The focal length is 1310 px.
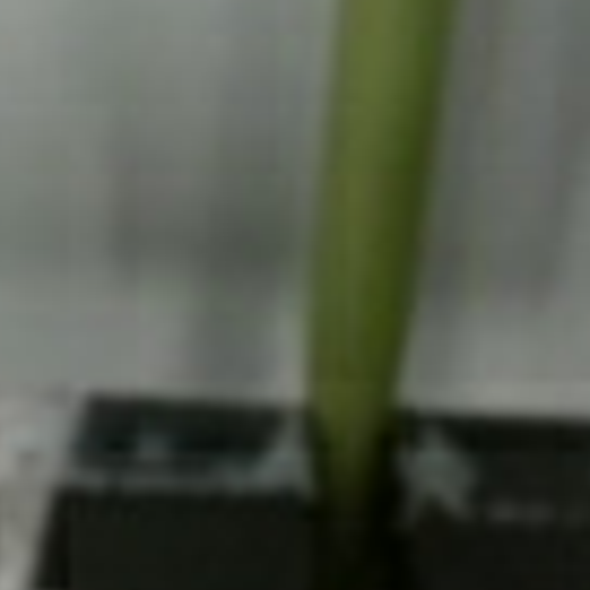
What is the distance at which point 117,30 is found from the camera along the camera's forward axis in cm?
9.7

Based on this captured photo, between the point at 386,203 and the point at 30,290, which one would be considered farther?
the point at 30,290

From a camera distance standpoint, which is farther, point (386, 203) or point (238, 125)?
point (238, 125)

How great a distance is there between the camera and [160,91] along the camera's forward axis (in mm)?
98

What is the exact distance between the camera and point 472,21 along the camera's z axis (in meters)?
0.095

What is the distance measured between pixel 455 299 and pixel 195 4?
29 millimetres

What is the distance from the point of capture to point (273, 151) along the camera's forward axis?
0.323 ft

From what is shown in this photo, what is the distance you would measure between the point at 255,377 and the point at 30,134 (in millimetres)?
25

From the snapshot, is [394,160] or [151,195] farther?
[151,195]

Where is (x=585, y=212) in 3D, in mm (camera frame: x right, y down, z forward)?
(22, -6, 98)

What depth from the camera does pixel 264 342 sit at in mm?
101

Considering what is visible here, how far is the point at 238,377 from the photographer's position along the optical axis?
0.102 metres

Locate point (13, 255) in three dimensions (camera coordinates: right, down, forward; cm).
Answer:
(-2.1, -0.3, 10.0)

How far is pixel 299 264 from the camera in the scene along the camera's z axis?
10.0cm

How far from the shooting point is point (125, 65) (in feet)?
0.319

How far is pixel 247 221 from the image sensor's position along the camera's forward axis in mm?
99

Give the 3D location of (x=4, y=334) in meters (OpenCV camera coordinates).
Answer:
(-0.022, 0.003, 0.101)

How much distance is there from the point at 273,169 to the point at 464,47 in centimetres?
1.6

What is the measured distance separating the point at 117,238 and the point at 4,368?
14 mm

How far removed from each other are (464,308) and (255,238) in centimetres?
1.7
